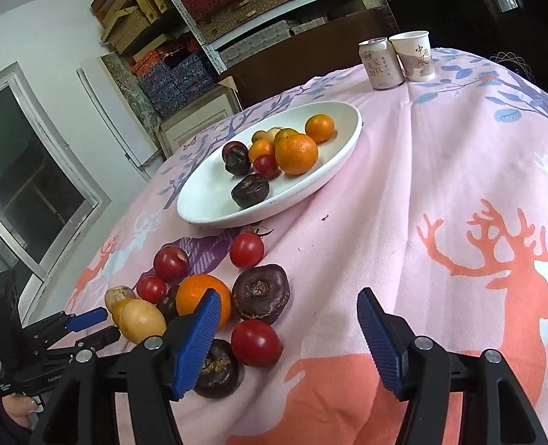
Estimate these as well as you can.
**Question:** From where the camera sits, does pixel x=105, y=309 lie nearer than pixel x=402, y=340?
**Answer:** no

**Question:** What's the spatial distance between pixel x=454, y=261 and pixel x=404, y=88?
**Answer:** I get 34.4 centimeters.

**Question:** How far away does pixel x=71, y=260 sit from the point where this was shot?
**Answer:** Close to 102.7 centimeters.

**Question:** Guess how far pixel x=163, y=216 is from the lens.
**Answer:** 43.0 centimeters, roughly.

**Question:** What's the camera's distance to pixel x=404, y=88?
**Answer:** 34.3 centimeters.

**Question:** What's the z-distance of pixel x=454, y=261 from the camera?
**Answer:** 12.8 centimeters, roughly.

**Question:** Give me the direct distance from pixel x=105, y=309 to pixel x=71, y=260.
**Answer:** About 115.2 centimeters apart.

